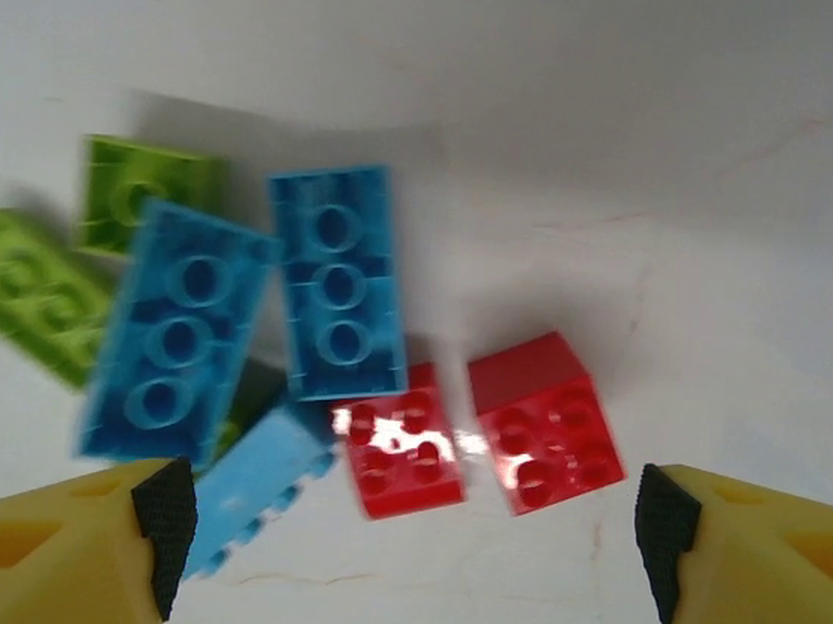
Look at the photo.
Operator: Which half of the photo would you search to find the small lime green lego @ <15, 275>, right or left?
Robot: left
Operator: If we cropped this photo down to only its right half, would the blue brick @ <286, 448> still be in it?
Robot: no
Operator: If the small lime green lego @ <15, 275> drifted to the right in the image and the blue brick @ <286, 448> didn't move, would the two get closer horizontally?
Robot: yes
Operator: If you slide a card upward over the picture from the bottom, which of the small lime green lego @ <15, 275> or the blue brick @ <286, 448> disappears sooner?
Robot: the blue brick
